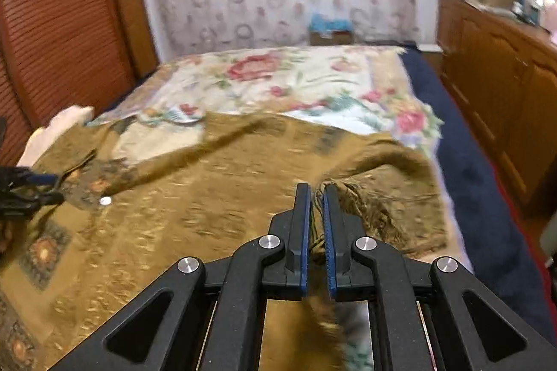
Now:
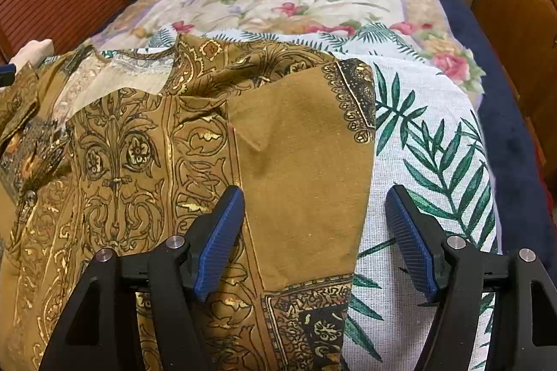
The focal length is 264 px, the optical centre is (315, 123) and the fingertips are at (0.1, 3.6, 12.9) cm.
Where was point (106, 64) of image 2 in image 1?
[153, 128]
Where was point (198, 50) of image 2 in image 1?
[218, 120]
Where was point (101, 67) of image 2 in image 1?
[149, 130]
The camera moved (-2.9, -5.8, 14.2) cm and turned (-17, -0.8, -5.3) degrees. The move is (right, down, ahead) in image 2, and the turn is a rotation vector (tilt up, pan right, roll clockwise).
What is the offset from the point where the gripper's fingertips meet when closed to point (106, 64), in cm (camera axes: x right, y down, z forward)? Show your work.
Match in image 1: (153, 128)
Lens distortion: too large to triangulate
Depth ≈ 19.3 cm
Right of the camera ≈ -20.3 cm
Down from the camera ≈ -5.8 cm
From the fingertips = (right, down, depth) − fingertips = (-20.3, -5.8, 19.3) − (0.1, 3.6, 12.9) = (-20.4, -9.4, 6.4) cm
Is that point where the fingertips would close? no
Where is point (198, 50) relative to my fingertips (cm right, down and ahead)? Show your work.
Match in image 1: (218, 120)
Lens distortion: too large to triangulate
Depth ≈ 17.8 cm
Right of the camera ≈ -8.7 cm
Down from the camera ≈ -5.4 cm
From the fingertips = (right, down, depth) − fingertips = (-8.7, -5.4, 17.8) − (0.1, 3.6, 12.9) = (-8.8, -9.0, 4.9) cm
Is that point where the fingertips would close? no
